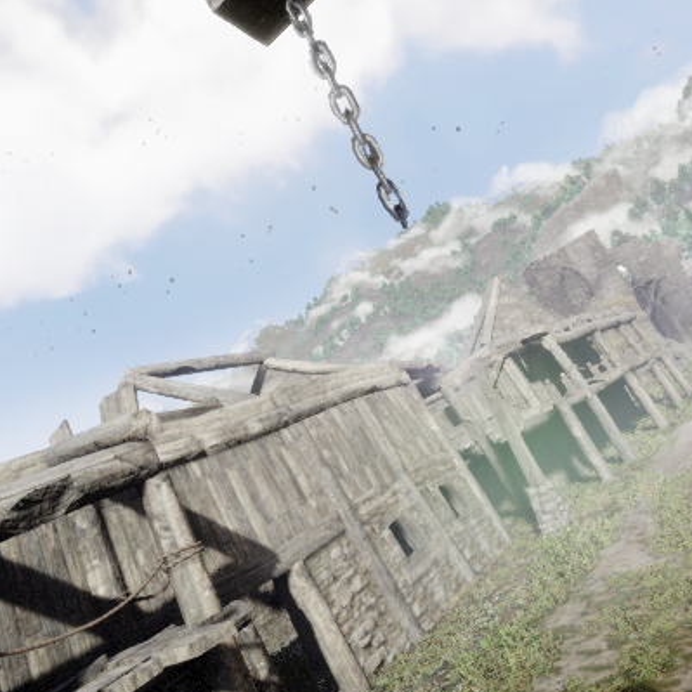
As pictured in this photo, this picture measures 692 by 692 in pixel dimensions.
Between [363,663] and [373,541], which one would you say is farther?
[373,541]

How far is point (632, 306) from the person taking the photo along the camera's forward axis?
121 ft

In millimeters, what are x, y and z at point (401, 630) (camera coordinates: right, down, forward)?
(1140, 5563, 11366)

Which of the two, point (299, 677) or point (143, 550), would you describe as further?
point (299, 677)

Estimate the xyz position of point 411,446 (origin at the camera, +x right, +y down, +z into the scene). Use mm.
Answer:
(1788, 2622, 14826)

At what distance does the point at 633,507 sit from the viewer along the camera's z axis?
12.3m

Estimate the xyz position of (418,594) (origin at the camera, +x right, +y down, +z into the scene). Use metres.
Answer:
(1.59, 5.23, 12.17)

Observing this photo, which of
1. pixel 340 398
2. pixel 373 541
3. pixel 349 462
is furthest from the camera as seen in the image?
pixel 340 398

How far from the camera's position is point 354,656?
1039cm

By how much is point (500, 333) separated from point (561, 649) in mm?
16766

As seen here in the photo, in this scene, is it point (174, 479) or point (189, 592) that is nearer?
point (189, 592)

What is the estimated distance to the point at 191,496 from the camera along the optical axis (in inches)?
397

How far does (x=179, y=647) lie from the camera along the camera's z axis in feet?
19.3

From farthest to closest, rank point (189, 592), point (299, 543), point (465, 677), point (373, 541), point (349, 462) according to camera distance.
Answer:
point (349, 462) → point (373, 541) → point (299, 543) → point (465, 677) → point (189, 592)

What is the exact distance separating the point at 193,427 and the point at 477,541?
7.94 meters

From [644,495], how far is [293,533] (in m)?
8.18

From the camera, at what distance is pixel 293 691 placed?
11757mm

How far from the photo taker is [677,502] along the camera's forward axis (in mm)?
10963

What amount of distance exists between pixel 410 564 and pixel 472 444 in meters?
10.2

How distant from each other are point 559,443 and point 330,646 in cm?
1298

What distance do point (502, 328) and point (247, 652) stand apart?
17.6 metres

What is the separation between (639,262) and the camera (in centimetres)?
5733

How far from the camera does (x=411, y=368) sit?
16674mm
